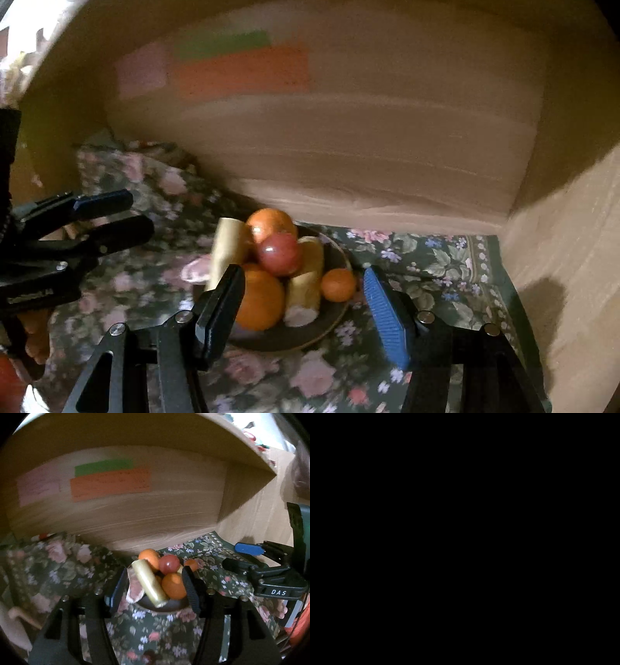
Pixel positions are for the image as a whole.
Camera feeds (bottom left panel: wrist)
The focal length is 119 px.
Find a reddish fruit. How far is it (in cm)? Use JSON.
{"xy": [169, 564], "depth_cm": 25.8}
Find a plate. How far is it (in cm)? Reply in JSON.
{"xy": [166, 607], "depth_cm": 22.3}
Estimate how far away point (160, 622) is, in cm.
20.1
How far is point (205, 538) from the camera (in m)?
0.452
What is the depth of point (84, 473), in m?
0.208
